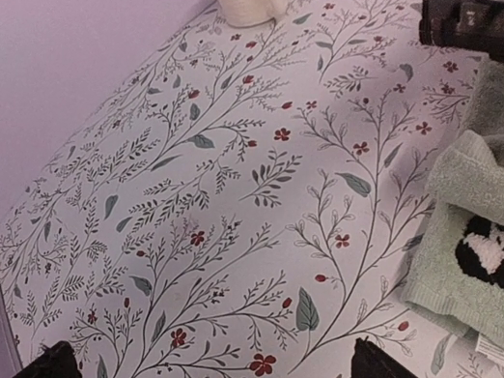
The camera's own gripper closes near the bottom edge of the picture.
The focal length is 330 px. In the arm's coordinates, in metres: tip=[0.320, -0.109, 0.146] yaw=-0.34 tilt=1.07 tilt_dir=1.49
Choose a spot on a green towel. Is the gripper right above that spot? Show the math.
Green towel: pixel (465, 279)
Going straight down, the gripper lands at: (299, 371)
Error right in the picture ≈ 0.126 m
Error up in the picture ≈ 0.040 m
Picture right, in the arm's axes = (cos(yaw), sin(yaw)) = (cos(-0.34), sin(-0.34)) = (0.943, -0.333)
Picture up, in the arm's axes = (-sin(yaw), cos(yaw)) = (0.333, 0.943)
Move = error right × picture right + error up × picture up = 0.126 × (0.943, -0.333) + 0.040 × (0.333, 0.943) = (0.132, -0.004) m
Goal = tip + move = (0.320, -0.109) + (0.132, -0.004) = (0.452, -0.113) m
Distance to move = √(0.132² + (-0.004)²) = 0.132 m
Lined up (within 0.02 m)? 0.132 ≥ 0.02, so no
